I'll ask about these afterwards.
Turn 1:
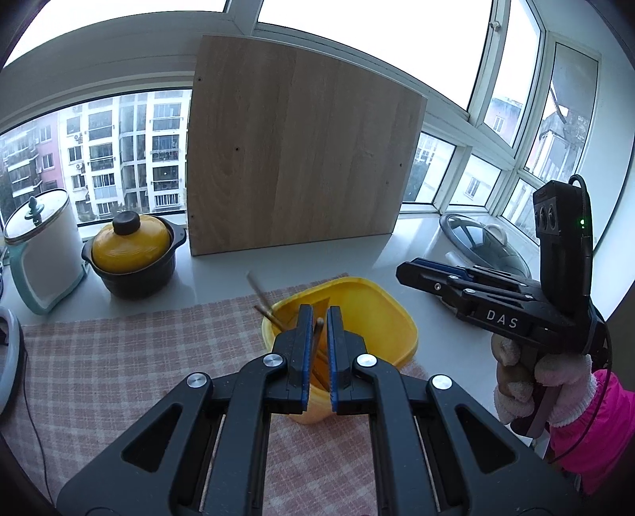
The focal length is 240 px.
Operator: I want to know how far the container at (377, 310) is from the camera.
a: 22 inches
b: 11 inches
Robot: b
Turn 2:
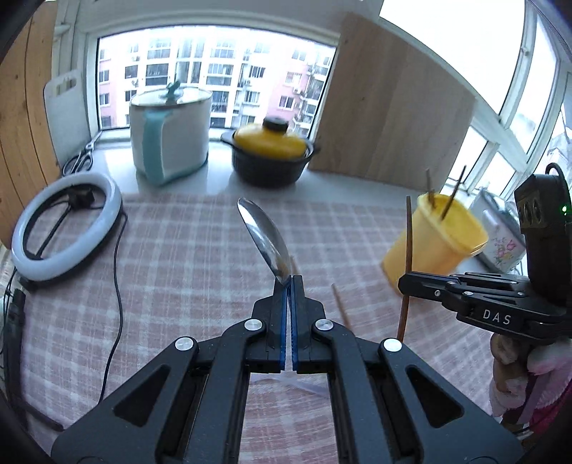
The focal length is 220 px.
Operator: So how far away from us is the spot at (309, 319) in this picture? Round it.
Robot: 3 inches.
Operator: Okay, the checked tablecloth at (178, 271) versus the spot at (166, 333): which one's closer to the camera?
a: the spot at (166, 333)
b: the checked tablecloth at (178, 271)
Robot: a
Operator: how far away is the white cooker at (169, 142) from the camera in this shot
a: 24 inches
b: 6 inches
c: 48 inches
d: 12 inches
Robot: d
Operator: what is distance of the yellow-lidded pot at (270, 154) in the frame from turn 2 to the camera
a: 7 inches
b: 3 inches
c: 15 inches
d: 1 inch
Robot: c
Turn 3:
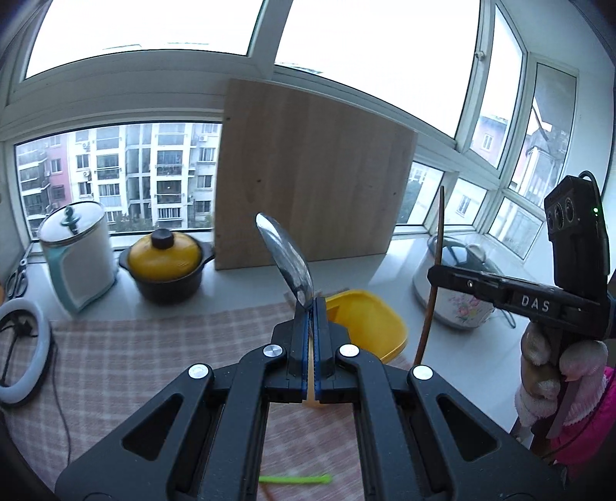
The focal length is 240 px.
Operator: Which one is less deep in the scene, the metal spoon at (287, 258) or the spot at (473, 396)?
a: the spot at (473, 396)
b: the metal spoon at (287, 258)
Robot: b
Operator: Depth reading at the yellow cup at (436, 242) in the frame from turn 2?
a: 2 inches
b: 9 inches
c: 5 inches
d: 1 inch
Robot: b
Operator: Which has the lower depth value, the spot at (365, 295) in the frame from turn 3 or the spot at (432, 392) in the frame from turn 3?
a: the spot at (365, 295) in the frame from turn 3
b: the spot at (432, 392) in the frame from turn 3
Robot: b
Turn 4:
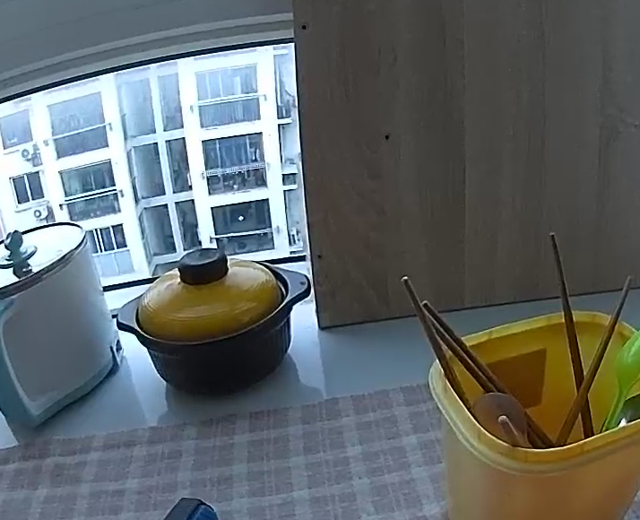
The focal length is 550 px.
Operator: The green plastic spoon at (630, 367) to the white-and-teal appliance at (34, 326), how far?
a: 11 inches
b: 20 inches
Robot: b
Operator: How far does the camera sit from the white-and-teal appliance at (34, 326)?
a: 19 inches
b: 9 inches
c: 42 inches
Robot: a
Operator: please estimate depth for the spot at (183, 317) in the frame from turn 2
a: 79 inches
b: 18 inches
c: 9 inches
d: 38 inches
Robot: c
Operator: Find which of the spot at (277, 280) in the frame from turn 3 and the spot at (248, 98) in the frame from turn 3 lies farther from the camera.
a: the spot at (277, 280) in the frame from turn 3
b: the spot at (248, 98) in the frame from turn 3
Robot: a
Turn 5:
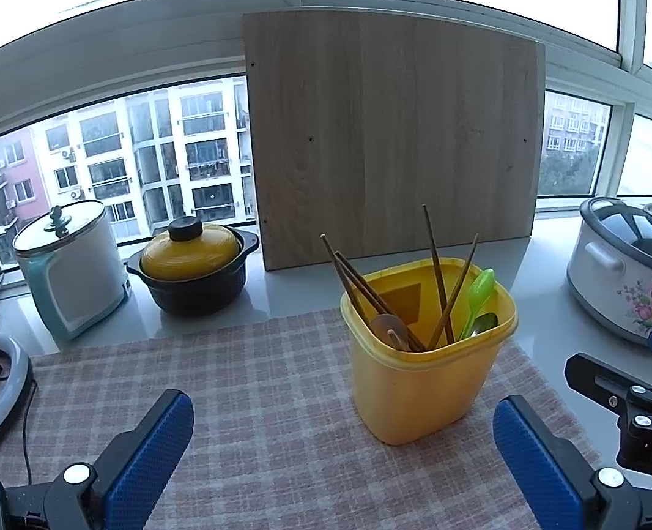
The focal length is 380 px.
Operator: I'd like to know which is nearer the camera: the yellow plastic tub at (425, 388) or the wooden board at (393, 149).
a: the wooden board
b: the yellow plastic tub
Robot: b
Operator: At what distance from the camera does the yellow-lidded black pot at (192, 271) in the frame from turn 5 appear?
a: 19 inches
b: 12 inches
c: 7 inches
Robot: a
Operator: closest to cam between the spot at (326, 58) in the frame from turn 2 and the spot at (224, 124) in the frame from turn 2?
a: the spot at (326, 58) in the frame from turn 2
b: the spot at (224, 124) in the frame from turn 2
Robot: a
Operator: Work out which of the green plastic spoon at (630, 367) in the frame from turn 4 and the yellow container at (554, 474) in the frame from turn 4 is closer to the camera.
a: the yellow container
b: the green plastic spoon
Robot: a
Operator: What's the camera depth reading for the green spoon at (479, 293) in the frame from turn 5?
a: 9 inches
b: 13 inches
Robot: b
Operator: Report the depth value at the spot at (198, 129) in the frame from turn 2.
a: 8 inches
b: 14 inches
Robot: b
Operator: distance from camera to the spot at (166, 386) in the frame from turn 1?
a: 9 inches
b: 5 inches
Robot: a
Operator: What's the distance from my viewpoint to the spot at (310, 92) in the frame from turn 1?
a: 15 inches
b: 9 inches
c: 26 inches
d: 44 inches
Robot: a
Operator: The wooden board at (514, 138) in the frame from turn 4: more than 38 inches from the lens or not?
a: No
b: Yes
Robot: a
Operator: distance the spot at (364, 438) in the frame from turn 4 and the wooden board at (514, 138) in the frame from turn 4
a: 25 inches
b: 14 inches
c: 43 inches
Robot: b
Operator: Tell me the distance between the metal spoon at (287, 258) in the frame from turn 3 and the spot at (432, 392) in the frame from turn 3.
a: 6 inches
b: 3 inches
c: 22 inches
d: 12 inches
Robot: b
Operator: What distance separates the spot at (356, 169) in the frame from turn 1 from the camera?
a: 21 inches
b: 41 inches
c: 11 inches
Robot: a
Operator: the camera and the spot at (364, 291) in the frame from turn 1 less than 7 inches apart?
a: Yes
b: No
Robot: b
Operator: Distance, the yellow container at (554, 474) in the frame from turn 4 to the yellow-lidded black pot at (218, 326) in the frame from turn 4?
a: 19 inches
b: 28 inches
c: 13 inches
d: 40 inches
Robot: c
